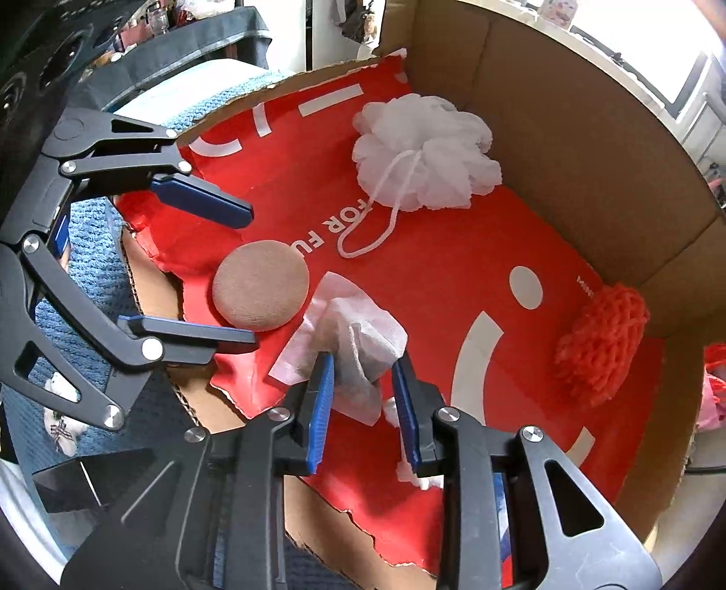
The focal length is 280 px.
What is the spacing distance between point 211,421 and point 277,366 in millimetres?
44

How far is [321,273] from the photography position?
0.160m

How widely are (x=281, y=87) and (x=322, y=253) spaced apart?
0.388ft

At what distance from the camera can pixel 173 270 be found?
143 mm

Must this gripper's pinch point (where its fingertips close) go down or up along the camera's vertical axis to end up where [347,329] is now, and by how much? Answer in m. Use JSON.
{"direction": "up", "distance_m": 0.020}

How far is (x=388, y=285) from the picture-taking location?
160 mm

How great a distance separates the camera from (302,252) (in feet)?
0.540

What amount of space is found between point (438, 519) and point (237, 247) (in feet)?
0.643

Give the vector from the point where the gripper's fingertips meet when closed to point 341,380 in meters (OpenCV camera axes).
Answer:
(-0.009, 0.002, -0.013)

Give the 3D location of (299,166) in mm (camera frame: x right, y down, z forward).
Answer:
(-42, -85, 177)

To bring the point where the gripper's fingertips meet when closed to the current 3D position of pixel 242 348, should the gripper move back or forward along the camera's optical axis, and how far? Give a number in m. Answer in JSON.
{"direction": "back", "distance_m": 0.019}

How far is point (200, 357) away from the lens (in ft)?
0.303

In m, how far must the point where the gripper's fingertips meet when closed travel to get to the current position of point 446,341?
0.051

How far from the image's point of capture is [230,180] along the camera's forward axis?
0.524 feet

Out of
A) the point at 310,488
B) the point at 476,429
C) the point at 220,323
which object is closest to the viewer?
the point at 476,429

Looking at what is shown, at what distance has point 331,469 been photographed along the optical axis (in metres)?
0.114

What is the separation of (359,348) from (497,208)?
16.1cm

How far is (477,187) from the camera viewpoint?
0.155 m

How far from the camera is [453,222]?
18.4 cm

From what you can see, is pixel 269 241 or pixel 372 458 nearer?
pixel 372 458

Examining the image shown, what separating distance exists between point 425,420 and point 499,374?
9.3 centimetres

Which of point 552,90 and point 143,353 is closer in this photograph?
point 143,353

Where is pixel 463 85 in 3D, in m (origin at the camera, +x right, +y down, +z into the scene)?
(0.083, -0.164, 0.170)

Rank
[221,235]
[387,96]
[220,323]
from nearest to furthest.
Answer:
1. [220,323]
2. [221,235]
3. [387,96]

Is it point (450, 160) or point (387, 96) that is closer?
point (450, 160)

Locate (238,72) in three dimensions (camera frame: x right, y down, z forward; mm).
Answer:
(-189, -336, 305)

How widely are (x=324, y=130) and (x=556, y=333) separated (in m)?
0.220
